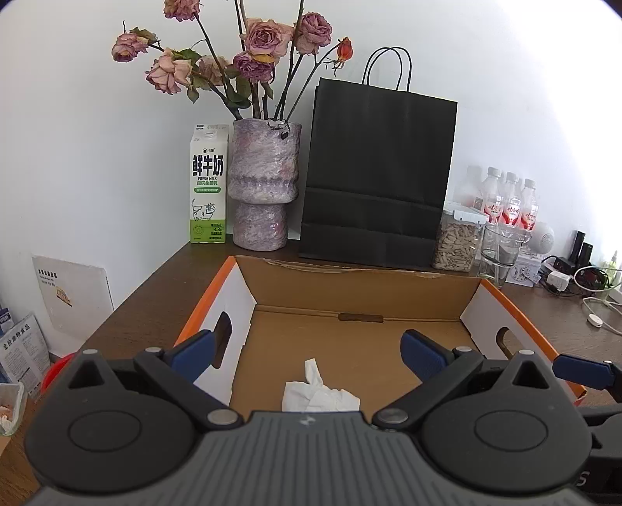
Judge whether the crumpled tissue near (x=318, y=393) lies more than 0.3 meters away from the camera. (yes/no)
No
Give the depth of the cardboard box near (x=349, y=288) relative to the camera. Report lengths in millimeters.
351
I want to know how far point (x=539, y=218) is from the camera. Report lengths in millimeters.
592
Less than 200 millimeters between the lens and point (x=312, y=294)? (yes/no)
No
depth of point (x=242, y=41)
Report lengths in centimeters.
34.7
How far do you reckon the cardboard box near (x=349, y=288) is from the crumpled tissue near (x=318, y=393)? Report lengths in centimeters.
16.2
